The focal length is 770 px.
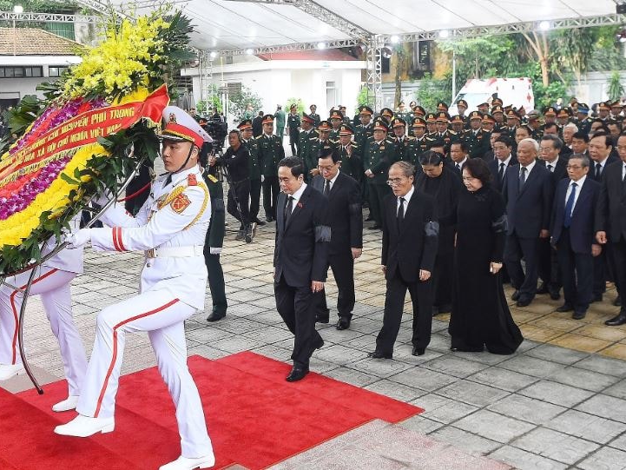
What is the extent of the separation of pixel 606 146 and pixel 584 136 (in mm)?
696

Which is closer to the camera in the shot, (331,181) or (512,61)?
(331,181)

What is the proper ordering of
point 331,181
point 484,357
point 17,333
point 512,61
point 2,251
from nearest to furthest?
point 2,251
point 17,333
point 484,357
point 331,181
point 512,61

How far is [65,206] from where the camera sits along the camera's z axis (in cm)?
366

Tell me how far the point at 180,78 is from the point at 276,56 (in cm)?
3389

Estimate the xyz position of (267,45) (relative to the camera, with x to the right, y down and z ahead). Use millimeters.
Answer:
(-1427, -5980, 24287)

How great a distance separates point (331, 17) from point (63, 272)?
55.9 feet

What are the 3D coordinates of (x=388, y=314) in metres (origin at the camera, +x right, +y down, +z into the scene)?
(0.56, 0.60, 5.76)

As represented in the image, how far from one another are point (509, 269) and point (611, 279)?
3.55 ft

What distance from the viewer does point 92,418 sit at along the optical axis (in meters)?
3.62

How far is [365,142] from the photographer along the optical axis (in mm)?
12850

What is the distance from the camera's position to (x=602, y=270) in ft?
24.2

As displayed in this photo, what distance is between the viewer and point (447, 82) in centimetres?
3888

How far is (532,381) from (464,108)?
1442cm

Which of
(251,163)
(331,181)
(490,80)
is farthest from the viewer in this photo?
(490,80)

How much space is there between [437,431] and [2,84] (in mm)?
25575

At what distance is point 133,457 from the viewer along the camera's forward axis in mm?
3848

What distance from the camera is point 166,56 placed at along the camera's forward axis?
376cm

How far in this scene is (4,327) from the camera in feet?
14.8

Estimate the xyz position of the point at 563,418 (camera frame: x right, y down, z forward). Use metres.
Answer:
(1.49, 1.09, 4.61)

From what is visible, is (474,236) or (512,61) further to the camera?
(512,61)

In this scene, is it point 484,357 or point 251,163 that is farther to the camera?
point 251,163

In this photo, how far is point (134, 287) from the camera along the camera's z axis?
8.18 meters
